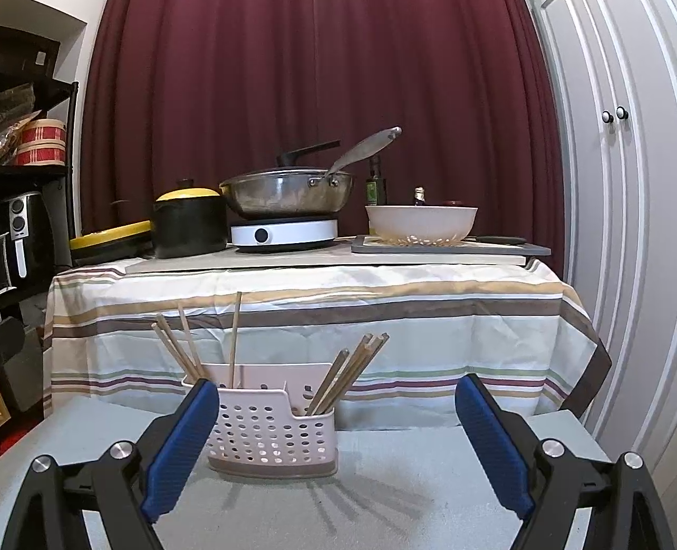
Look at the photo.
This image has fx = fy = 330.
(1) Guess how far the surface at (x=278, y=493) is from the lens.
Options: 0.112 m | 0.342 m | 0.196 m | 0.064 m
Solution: 0.342 m
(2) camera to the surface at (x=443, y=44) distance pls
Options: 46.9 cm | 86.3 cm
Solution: 86.3 cm
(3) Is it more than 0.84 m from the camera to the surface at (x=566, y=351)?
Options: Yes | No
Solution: No
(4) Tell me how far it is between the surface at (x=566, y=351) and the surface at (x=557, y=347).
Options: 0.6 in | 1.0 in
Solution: 1.0 in
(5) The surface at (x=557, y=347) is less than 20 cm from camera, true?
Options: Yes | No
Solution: No
